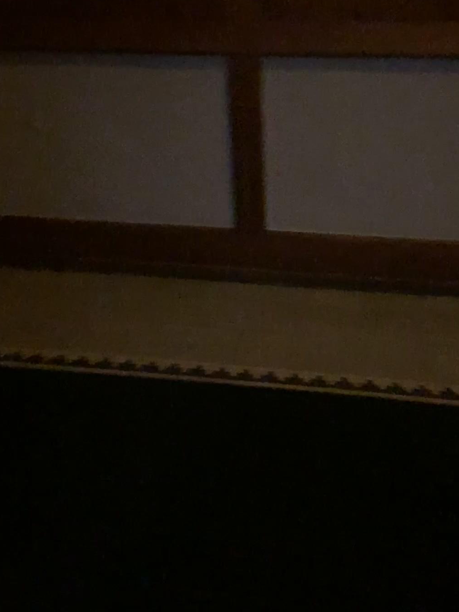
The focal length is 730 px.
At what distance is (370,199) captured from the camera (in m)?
2.59

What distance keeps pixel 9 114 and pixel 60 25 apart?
0.43m

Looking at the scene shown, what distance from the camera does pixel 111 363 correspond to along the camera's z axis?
2442 millimetres

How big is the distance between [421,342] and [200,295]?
85cm

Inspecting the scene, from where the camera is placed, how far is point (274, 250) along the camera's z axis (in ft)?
9.08

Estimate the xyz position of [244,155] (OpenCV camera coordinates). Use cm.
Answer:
(5, -54, 257)

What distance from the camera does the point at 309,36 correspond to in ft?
7.56

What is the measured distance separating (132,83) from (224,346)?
98 cm

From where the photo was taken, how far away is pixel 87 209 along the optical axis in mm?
2875

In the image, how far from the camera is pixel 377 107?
7.89 ft

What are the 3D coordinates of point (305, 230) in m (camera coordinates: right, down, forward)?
(0.29, -0.28, 2.71)

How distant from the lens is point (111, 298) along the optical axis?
9.15 ft

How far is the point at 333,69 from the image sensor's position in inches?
93.1

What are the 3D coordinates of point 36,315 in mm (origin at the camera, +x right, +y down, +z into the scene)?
(-705, 35, 2709)

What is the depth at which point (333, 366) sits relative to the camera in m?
2.36
